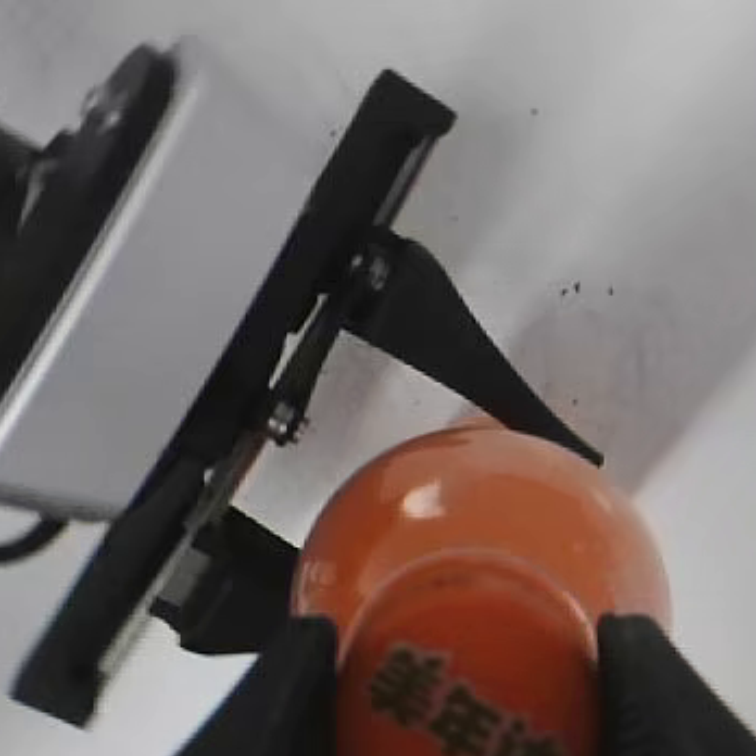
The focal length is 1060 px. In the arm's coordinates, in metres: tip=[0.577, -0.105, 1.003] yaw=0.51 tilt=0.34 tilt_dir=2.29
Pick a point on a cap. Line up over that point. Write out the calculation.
Cap: pixel (465, 746)
Going straight down, the gripper lands at: (470, 706)
Offset right in the picture ~ 0.000 m
Offset up in the picture ~ -0.002 m
Picture right, in the arm's axes = (cos(yaw), sin(yaw)) = (cos(0.51), sin(0.51)) = (0.873, 0.488)
Picture up, in the arm's axes = (-sin(yaw), cos(yaw)) = (-0.488, 0.873)
Move = offset right * picture right + offset up * picture up = 0.000 * (0.873, 0.488) + (-0.002) * (-0.488, 0.873) = (0.001, -0.002) m
Target = tip + move = (0.577, -0.105) + (0.001, -0.002) = (0.578, -0.107) m
Length of the move = sqrt(0.001**2 + (-0.002)**2) = 0.002 m
Lined up already (within 0.02 m)? 0.002 < 0.02, so yes
